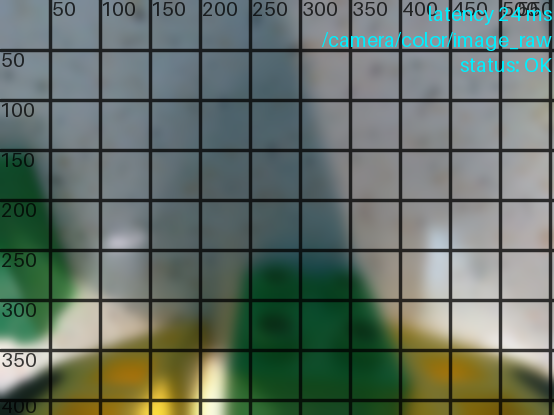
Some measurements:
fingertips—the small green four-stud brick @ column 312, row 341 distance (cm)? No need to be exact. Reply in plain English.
3 cm away.
